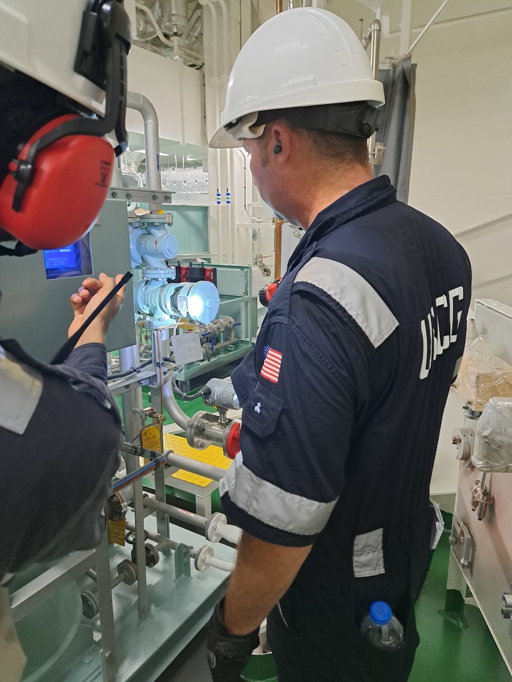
Of the white hard hat at 296,70 and the vertical metal pipe at 375,68, which sits deeper in the scene? Tell me briefly.
Answer:
The vertical metal pipe.
Of the spot at pixel 452,137 and the spot at pixel 284,168, which sits deeper in the scene? Tell me briefly.
Answer:
The spot at pixel 452,137.
Of the copper pipe at 277,245 and the insulated pipe at 148,137, which sits deeper in the scene? Tell me briefly.
Answer:
The copper pipe.
Of the spot at pixel 48,406 and the spot at pixel 203,578, which sits deeper in the scene? Tell me briefly.
Answer:
The spot at pixel 203,578.
